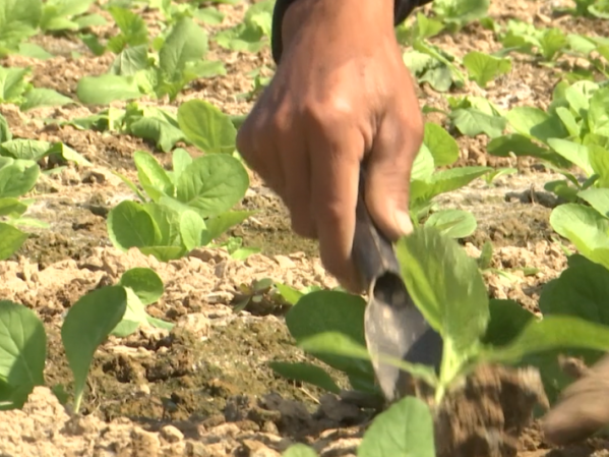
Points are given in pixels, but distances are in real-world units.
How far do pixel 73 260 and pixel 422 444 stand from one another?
2.25 m

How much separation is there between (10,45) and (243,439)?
461 cm

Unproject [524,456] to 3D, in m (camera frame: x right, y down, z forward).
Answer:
(0.25, 0.26, 3.17)

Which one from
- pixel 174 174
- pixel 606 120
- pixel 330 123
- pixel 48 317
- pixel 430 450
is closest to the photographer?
pixel 430 450

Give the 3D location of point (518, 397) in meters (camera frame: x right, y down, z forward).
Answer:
(0.23, 0.18, 2.98)

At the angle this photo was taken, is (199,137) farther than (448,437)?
Yes

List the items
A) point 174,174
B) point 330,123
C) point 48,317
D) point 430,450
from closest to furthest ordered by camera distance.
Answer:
point 430,450, point 330,123, point 48,317, point 174,174

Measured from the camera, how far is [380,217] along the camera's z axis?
10.8ft

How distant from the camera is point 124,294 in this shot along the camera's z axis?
3.50 metres

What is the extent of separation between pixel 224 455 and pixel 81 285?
4.52 ft

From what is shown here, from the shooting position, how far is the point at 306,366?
3.48 meters

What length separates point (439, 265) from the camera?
3.09 metres

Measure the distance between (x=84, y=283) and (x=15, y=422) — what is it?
1219mm

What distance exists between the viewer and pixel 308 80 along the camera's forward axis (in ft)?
10.7

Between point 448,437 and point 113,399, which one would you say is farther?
point 113,399

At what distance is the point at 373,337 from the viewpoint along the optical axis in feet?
10.7

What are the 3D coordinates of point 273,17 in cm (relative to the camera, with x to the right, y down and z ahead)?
(-4, -29, 387)

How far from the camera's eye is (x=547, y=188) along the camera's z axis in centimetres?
564

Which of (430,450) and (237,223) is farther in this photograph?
(237,223)

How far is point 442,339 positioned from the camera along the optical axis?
126 inches

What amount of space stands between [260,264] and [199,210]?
1.00ft

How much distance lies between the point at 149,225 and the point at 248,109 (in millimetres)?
2131

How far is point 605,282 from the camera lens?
361cm
